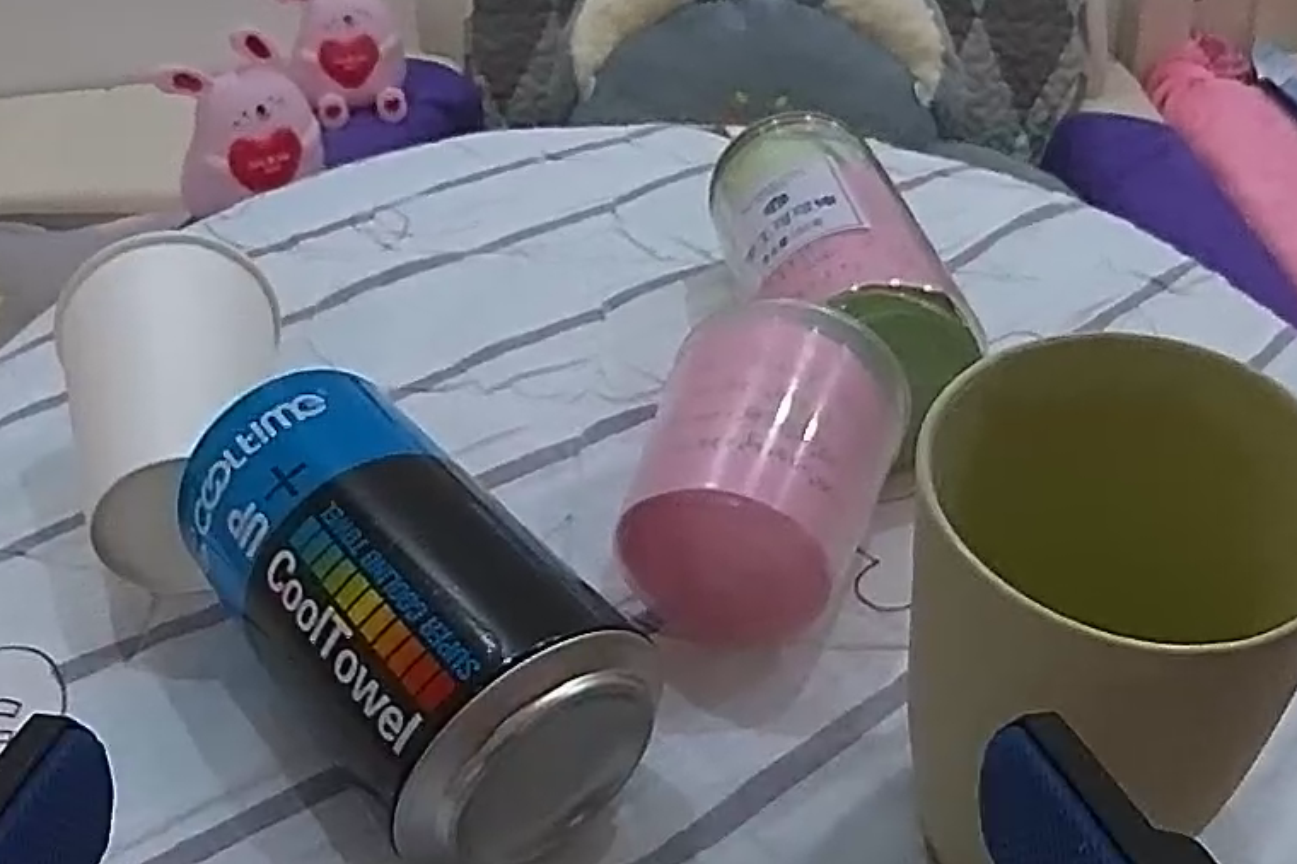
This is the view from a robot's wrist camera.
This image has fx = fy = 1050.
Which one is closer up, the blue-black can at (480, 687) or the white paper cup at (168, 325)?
the blue-black can
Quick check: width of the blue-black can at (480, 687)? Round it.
around 6 cm
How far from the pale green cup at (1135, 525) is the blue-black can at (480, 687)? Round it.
around 13 cm
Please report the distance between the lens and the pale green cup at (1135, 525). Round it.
around 19 cm
